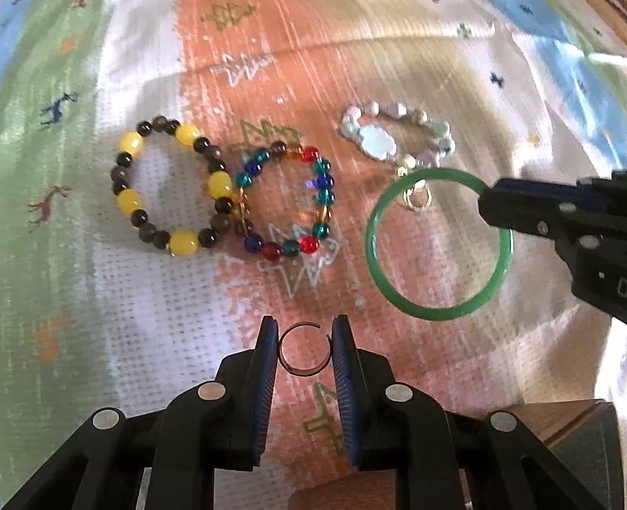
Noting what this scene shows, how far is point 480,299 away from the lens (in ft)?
0.463

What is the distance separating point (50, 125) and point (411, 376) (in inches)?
10.96

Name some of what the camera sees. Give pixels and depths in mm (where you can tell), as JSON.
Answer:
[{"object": "striped cloth", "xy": [354, 12], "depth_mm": 228}, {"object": "multicolored bead bracelet", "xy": [283, 203]}, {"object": "small open metal ring", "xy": [304, 349]}, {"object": "yellow-and-black bracelet", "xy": [168, 187]}]

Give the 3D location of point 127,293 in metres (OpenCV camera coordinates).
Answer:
(-0.092, 0.020, 0.153)

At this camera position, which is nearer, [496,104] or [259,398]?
[259,398]

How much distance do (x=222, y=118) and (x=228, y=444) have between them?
17.9 centimetres

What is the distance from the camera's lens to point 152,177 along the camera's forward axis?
6.88 inches

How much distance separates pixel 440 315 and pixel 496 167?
0.116 m

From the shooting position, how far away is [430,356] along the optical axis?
0.162 metres

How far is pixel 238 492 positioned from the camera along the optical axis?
13.2 centimetres

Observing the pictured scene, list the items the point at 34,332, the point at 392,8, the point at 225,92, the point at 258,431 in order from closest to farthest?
the point at 258,431, the point at 34,332, the point at 225,92, the point at 392,8

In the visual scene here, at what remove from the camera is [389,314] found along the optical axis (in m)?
0.168

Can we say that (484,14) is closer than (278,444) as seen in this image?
No

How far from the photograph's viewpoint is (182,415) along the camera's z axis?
0.221ft

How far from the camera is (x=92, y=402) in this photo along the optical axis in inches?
5.23

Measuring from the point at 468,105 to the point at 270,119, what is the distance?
0.138m

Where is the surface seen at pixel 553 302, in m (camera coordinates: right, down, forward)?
(0.146, 0.030, 0.172)

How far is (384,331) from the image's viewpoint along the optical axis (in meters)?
0.165
